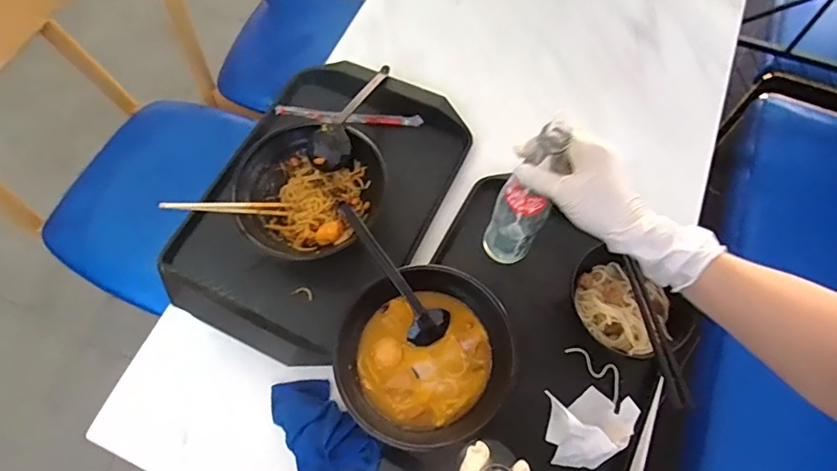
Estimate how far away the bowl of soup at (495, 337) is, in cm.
55.9
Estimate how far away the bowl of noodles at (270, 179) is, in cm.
64.3
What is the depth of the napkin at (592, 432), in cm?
54.2
